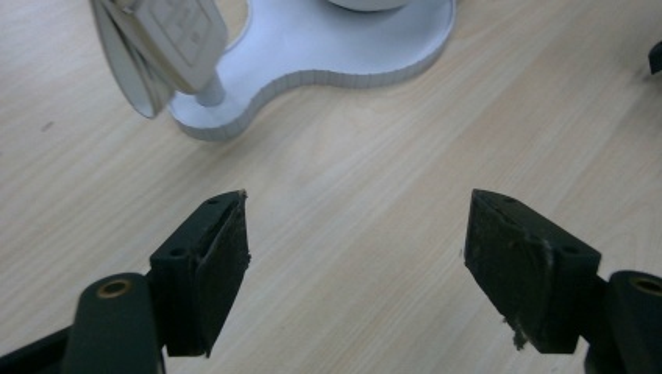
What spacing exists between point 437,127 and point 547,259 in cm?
19.2

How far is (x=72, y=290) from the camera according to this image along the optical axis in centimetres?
19.3

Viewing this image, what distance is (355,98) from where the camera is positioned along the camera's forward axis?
9.88 inches

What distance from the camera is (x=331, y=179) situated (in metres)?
0.226

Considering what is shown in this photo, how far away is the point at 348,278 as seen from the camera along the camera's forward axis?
203mm

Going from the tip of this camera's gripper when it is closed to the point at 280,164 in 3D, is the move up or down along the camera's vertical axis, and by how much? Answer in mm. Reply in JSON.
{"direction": "up", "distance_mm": 23}

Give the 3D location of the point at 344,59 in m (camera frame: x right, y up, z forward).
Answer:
(0.010, 0.093, 0.247)

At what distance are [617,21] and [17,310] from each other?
49.0 centimetres

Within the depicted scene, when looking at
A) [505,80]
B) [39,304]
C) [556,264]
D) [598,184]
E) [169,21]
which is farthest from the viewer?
[505,80]

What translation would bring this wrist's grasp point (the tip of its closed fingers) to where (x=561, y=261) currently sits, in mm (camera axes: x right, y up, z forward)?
(34, -7, -50)

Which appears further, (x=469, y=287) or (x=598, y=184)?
(x=598, y=184)

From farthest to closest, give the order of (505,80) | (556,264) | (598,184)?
(505,80), (598,184), (556,264)

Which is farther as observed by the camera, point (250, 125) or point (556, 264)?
point (250, 125)

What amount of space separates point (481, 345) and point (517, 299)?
14.0cm

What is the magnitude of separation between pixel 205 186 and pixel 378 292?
128 mm

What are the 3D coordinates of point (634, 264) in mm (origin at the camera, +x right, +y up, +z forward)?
(193, -49, 214)

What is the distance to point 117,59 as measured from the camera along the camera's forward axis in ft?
0.497

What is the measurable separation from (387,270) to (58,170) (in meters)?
0.222

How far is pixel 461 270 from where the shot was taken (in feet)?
0.680

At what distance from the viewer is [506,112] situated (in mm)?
253

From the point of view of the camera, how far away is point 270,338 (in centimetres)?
18.9

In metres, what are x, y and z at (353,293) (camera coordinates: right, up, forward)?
(0.013, -0.063, 0.200)

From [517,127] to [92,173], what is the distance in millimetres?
297

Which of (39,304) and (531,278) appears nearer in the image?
(531,278)

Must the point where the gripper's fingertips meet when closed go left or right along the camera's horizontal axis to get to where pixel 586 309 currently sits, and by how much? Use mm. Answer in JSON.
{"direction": "right", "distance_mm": 40}

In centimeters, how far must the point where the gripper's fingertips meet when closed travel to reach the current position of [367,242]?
10.3

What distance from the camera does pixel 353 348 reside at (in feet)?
0.619
